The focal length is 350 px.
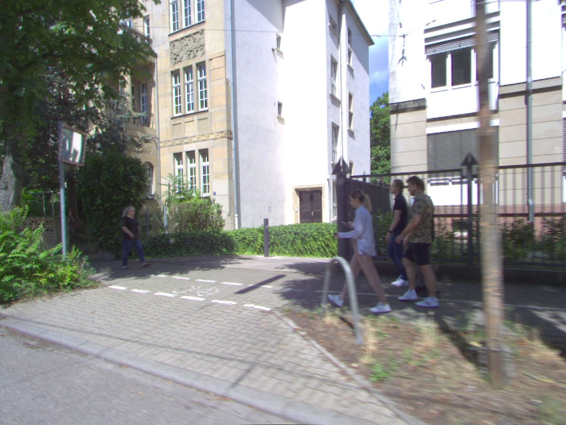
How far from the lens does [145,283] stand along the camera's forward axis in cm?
732

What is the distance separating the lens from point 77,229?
13533 millimetres

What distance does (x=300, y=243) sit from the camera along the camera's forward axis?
48.3ft

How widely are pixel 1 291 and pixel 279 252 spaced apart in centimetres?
941

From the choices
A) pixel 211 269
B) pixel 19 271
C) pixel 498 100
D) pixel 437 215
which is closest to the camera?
pixel 498 100

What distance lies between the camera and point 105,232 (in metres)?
10.6

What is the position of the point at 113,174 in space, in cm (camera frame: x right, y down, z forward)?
(-506, -108, 1029)

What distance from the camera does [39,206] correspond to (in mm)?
13954

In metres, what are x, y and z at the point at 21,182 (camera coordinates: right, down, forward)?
(-5.68, -0.63, 7.48)

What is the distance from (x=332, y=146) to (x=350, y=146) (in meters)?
2.23

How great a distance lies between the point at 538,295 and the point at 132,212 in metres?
9.00

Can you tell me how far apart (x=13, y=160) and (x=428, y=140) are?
12.0m

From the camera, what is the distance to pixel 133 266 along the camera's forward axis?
960cm

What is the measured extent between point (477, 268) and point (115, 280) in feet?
24.6

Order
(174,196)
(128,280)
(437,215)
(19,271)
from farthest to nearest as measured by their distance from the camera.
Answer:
1. (174,196)
2. (128,280)
3. (19,271)
4. (437,215)

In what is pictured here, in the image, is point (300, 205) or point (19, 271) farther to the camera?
point (300, 205)

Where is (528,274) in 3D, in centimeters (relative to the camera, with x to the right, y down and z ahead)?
(420, 102, 597)

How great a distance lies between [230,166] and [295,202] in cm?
610

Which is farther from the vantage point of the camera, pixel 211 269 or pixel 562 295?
pixel 211 269

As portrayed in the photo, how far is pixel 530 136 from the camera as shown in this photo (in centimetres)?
1071

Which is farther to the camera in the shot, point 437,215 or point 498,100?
point 437,215

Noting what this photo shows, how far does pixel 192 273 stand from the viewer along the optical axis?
328 inches

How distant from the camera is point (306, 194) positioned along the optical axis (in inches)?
935
